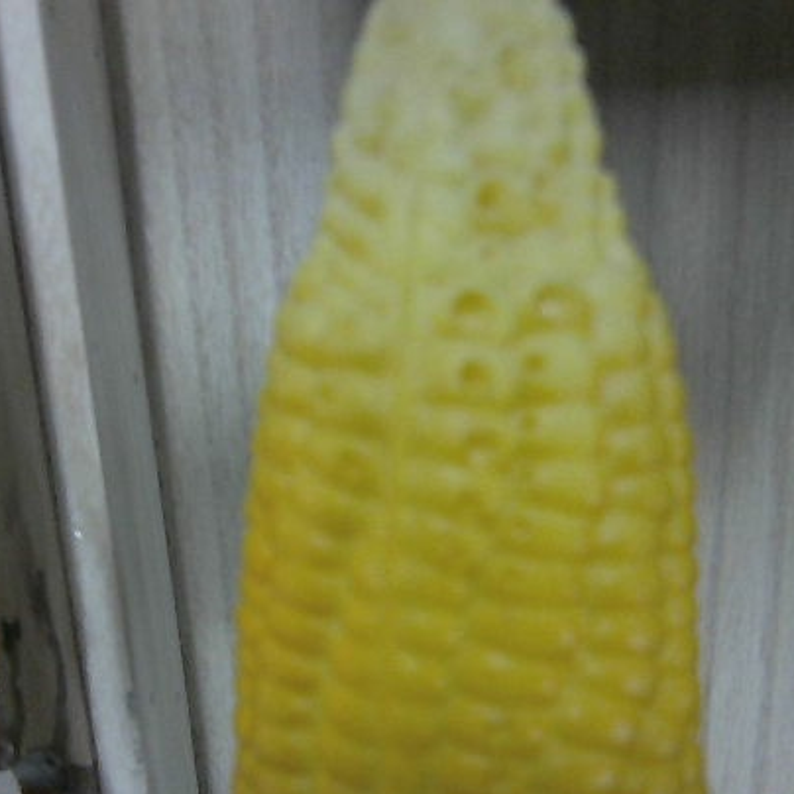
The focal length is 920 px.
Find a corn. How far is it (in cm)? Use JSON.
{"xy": [468, 765], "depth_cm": 9.4}
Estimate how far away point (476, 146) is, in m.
0.09
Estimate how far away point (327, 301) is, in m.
0.10
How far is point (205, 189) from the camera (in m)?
0.18
